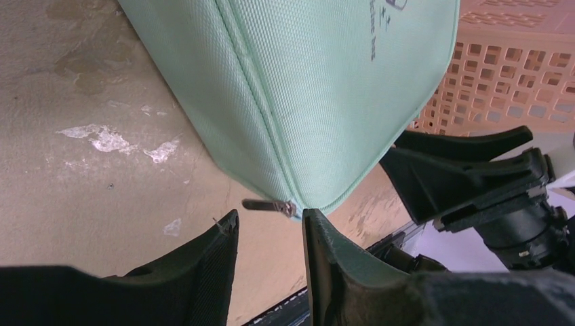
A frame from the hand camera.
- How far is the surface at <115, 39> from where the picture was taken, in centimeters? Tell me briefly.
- The depth is 16.4 centimetres.
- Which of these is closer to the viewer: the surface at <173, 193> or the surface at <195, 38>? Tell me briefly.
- The surface at <195, 38>, it seems.
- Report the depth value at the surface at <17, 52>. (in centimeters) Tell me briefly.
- About 13.8 centimetres from the camera.
